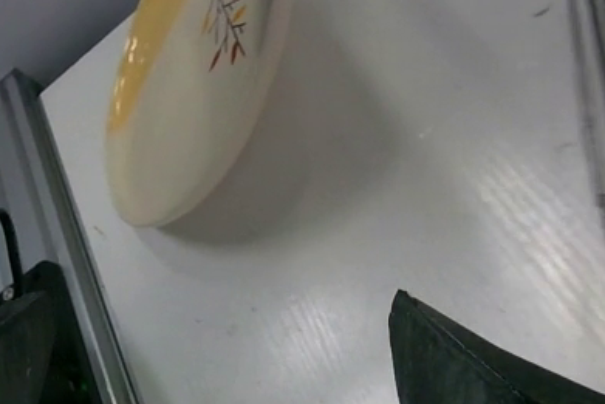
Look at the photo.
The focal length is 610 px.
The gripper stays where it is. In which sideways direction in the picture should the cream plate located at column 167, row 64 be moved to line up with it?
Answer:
right
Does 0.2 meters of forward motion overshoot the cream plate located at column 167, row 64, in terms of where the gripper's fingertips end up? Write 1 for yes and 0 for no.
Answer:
0
